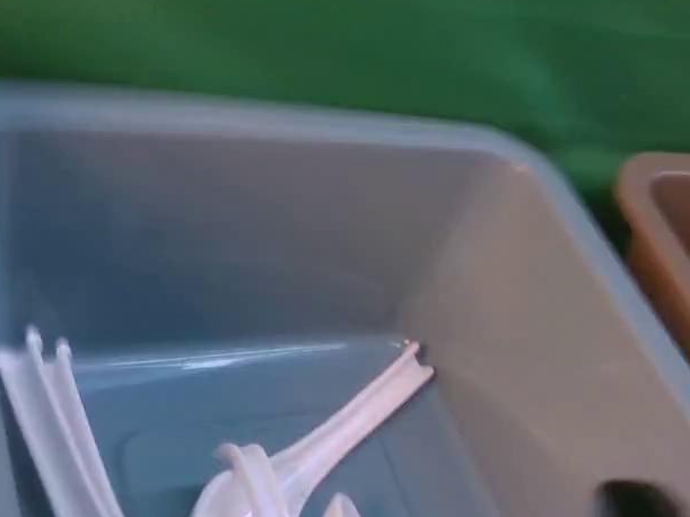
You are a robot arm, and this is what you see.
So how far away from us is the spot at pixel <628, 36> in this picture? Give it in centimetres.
37.5 cm

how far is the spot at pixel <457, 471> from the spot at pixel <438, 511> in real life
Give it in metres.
0.020 m

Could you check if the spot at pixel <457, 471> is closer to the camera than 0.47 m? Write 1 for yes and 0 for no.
1

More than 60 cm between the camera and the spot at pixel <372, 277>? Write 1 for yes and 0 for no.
0

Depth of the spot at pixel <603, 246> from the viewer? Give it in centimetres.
34.9 cm

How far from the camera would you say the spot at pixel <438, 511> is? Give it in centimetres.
36.1 cm

